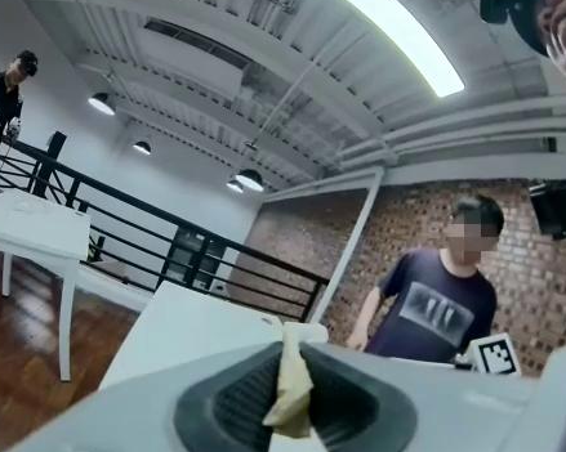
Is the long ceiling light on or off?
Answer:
On
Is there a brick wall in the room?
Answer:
Yes, there is a brick wall behind the man in the dark T-shirt.
What's the distance to the tabletop seen at (x=188, y=326) from the camera position, in m? Use a full sentence.
Answer:
From where the picture was taken, the tabletop seen at (x=188, y=326) is about 0.5 meters away.
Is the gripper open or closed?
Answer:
Closed on a pale, crumpled item
Distance from camera: which is greater, the spot at pixel (x=218, y=104) or the spot at pixel (x=325, y=162)? Use a full sentence.
Answer:
In this photo, of the spot at pixel (x=218, y=104) and the spot at pixel (x=325, y=162), the more distant one is the spot at pixel (x=325, y=162).
In the actual world, the tabletop seen at (x=188, y=326) is how far from the spot at pixel (x=218, y=104), in m? Reply in plain English.
Answer:
Straight-line distance, the tabletop seen at (x=188, y=326) to the spot at pixel (x=218, y=104): 3.6 meters.
